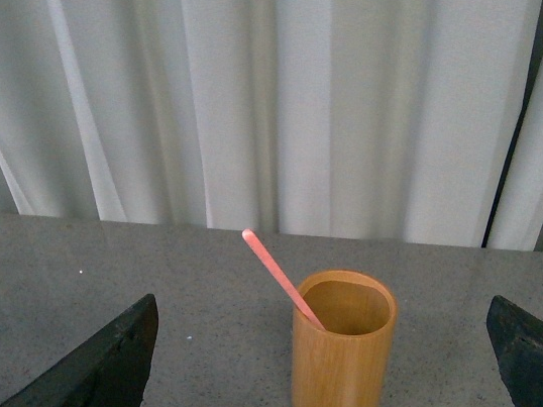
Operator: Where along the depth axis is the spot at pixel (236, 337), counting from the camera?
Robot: 45.3 cm
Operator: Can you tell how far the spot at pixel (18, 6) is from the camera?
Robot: 56.3 cm
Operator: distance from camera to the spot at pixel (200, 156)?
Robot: 60.2 cm
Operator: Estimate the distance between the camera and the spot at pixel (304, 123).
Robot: 54.5 cm
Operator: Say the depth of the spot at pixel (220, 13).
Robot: 49.0 cm
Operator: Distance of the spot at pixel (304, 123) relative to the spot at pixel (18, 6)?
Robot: 42.2 cm
